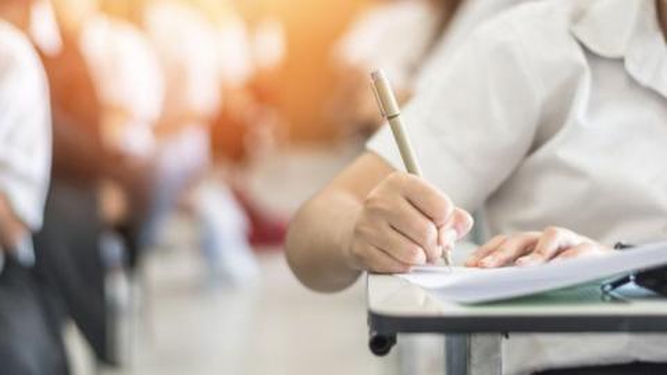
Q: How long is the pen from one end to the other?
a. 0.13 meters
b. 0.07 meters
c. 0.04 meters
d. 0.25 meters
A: a.
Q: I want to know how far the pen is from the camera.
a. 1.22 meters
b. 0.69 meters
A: a.
